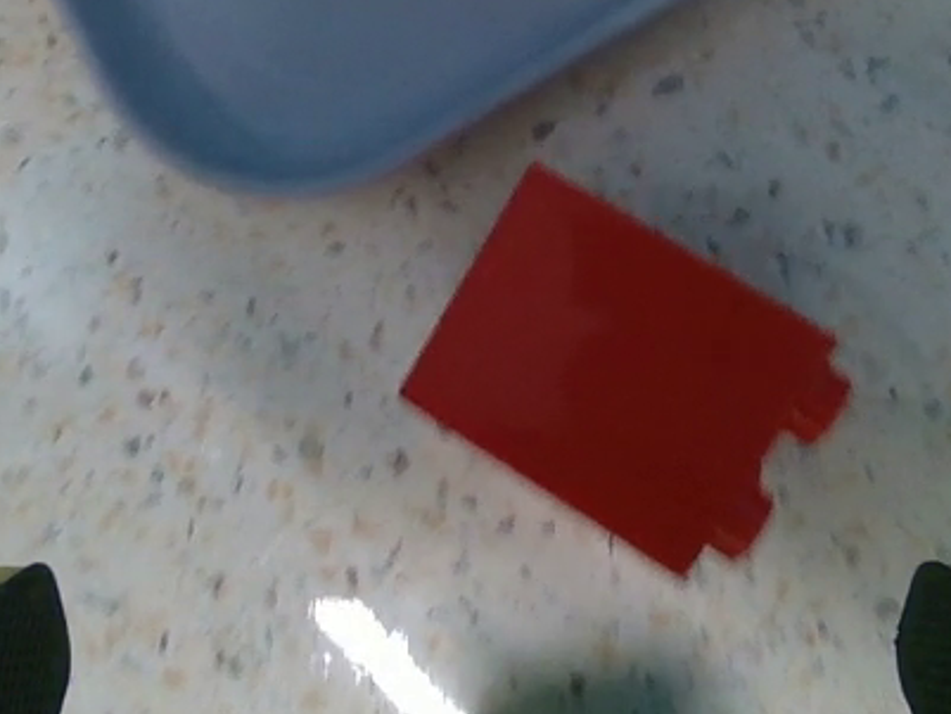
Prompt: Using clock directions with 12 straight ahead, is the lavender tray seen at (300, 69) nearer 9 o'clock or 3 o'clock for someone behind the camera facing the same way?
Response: 9 o'clock

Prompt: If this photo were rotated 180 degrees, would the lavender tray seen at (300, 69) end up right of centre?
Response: yes

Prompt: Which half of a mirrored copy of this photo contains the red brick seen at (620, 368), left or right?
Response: left

